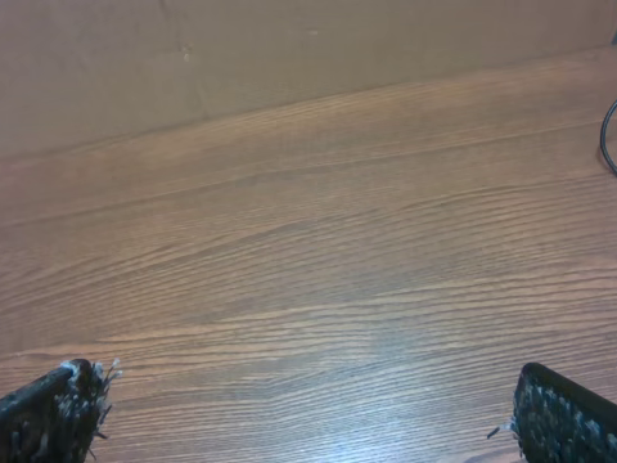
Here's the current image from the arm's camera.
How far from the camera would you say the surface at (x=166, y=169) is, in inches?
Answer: 25.0 in
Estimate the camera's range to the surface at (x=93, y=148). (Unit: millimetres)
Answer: 698 mm
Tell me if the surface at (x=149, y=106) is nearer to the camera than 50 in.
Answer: yes
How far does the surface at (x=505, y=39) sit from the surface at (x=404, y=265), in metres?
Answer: 0.424 m
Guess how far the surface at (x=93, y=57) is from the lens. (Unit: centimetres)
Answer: 60.3 cm
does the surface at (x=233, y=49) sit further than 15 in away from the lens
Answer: yes
